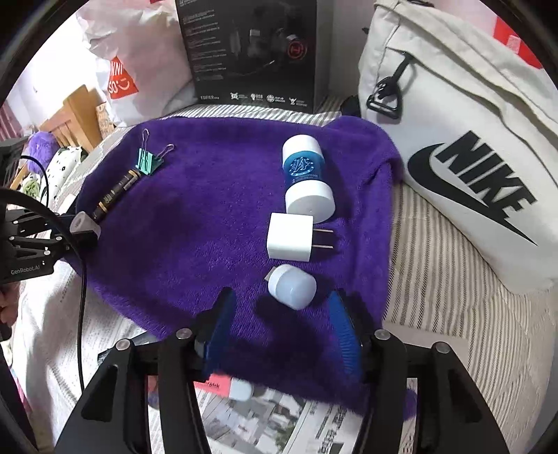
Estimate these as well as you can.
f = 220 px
[request] Which is nearest the camera out of the spot at <215, 138> and the spot at <391, 184>?
[reply] the spot at <391, 184>
[request] Looking at this photo, is the spot at <211, 397> or the spot at <280, 138> farther from where the picture was taken?
[reply] the spot at <280, 138>
[request] i need the depth for the spot at <321, 162>
[reply] 16.2 cm
[request] Please tell me the depth of the spot at <319, 297> as seen from the camera.
[reply] 13.9 cm
[request] Depth of the spot at <393, 166> from the viewer?
[reply] 16.4 cm
[request] Estimate the real-world distance between the spot at <393, 166> and the spot at <319, 297>.
[reply] 12.8 cm
[request] How much is the distance from the spot at <215, 138> to the spot at <280, 138>?
[reply] 8.1 cm
